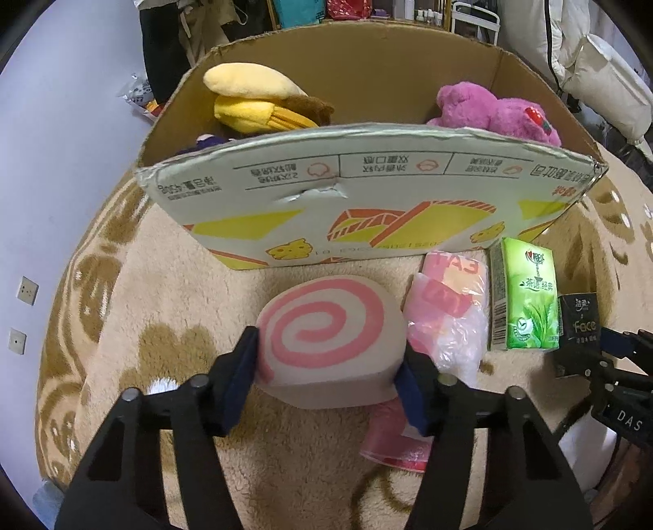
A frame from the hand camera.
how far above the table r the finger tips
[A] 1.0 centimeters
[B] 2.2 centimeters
B
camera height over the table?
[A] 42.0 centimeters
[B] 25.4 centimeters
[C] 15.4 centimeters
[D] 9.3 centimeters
C
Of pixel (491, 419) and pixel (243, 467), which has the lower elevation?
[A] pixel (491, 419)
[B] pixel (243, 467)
B
